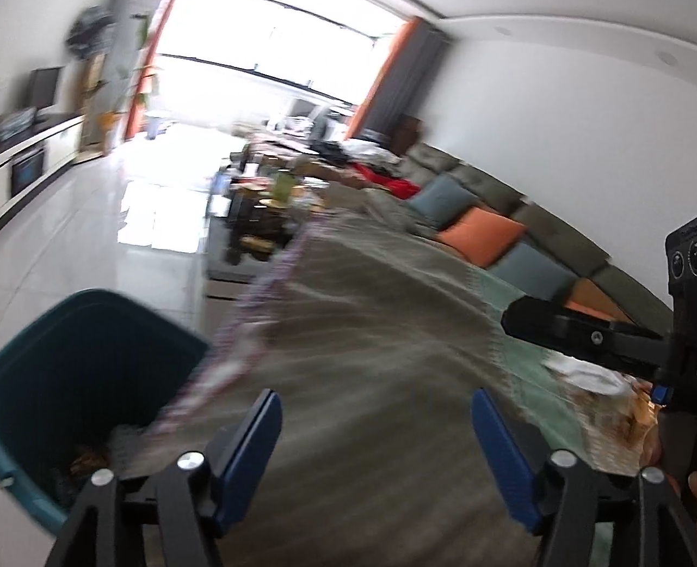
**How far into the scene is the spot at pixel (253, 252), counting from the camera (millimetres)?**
Around 1016 mm.

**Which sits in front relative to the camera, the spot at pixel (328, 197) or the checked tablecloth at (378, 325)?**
The checked tablecloth at (378, 325) sits closer.

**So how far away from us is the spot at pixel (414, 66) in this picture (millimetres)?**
The spot at pixel (414, 66) sits about 3162 mm away.

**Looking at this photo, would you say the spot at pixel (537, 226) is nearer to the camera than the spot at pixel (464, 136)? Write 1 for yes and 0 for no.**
1

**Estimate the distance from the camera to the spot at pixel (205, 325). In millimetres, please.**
About 814 mm.

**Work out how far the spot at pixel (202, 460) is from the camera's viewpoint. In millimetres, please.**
Depth: 69 mm.

